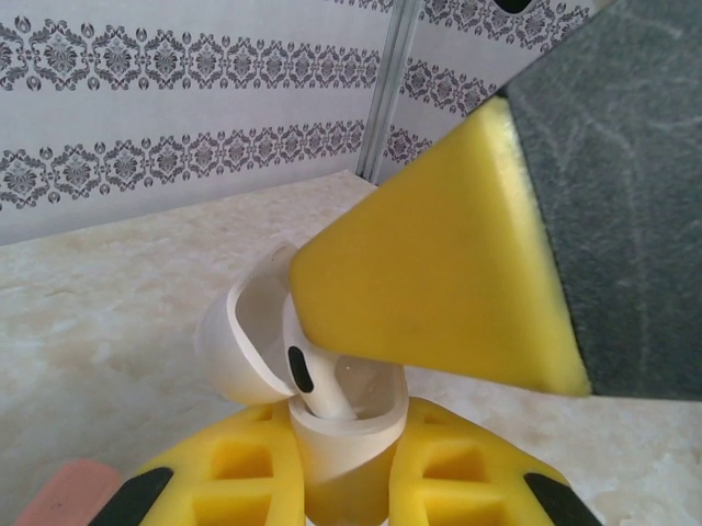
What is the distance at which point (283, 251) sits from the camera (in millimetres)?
101

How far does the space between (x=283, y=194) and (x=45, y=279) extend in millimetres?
393

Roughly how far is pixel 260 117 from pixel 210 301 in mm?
351

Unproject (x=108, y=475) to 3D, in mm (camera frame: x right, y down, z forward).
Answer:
(-162, 144, 294)

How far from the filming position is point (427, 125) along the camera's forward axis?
847mm

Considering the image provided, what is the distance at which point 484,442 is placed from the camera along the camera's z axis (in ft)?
0.227

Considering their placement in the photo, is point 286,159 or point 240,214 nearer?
point 240,214

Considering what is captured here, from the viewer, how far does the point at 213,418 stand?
14.41 inches

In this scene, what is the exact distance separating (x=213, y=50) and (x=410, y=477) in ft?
2.107

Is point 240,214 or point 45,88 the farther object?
point 240,214

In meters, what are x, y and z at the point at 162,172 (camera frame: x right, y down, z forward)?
(-0.259, -0.135, 0.616)

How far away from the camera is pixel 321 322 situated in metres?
0.067

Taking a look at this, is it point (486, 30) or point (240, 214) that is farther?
point (486, 30)

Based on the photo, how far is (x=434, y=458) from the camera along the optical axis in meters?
0.069

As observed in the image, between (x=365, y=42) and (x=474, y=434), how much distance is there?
0.835 meters

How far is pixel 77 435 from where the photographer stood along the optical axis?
329 millimetres

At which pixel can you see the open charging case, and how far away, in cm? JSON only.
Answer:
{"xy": [342, 441], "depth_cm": 6.8}

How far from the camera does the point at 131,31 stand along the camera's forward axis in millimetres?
498
